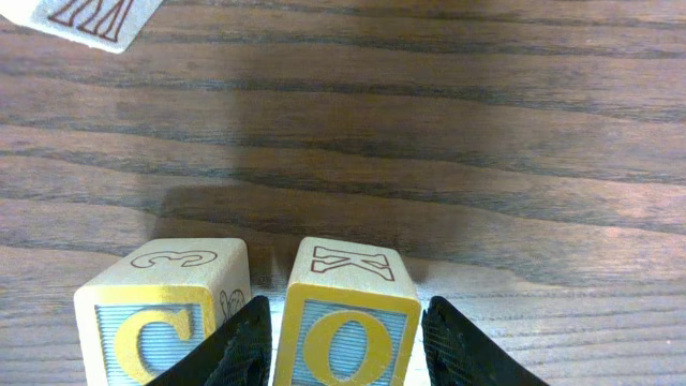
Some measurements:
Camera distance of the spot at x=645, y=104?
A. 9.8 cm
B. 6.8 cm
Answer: A.
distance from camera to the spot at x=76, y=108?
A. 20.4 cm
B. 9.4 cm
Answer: B.
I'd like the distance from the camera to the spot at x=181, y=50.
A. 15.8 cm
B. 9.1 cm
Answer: B.
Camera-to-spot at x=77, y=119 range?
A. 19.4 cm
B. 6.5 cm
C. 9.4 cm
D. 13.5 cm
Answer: C.
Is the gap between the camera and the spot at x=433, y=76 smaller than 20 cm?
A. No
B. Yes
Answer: B.
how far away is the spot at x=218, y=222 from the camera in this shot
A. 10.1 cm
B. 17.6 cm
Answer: A.
